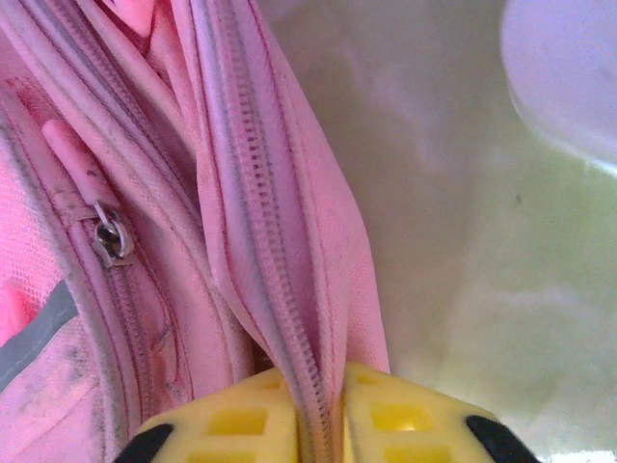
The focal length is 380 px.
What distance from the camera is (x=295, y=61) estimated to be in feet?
0.348

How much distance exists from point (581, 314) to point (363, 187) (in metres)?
0.058

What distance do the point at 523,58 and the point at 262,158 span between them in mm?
60

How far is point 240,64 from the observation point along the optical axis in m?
0.075

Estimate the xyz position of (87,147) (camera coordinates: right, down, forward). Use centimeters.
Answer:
(-6.2, -2.3, 10.3)

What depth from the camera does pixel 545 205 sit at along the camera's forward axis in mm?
81

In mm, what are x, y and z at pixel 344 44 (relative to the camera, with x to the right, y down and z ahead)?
(9, -49, 98)

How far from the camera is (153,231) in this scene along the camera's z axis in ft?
0.326

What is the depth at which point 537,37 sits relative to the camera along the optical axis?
78mm

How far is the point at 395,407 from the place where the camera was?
7.0cm

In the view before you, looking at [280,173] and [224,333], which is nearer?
[280,173]

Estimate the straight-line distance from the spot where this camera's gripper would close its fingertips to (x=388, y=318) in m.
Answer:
0.025

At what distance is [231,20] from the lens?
7.5cm

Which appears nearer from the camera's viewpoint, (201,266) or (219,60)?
(219,60)

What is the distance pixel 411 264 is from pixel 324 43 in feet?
0.209

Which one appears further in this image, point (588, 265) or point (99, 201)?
point (99, 201)

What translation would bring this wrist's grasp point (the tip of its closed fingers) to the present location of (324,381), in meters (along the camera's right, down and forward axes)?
(0.001, -0.007, -0.018)

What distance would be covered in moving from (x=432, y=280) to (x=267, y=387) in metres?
0.048

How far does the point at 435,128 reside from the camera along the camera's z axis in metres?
0.090

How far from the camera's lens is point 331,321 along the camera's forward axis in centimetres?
7.8

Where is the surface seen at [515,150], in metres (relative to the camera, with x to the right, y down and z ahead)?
(0.045, -0.018, 0.083)

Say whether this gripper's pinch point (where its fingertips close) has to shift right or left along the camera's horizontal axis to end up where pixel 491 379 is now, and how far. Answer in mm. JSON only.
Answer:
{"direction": "right", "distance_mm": 43}

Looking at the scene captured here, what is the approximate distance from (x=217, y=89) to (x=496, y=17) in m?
0.062

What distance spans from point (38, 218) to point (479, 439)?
4.31 inches

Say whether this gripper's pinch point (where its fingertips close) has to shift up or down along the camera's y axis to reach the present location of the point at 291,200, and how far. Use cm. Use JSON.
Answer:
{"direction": "up", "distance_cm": 4.3}
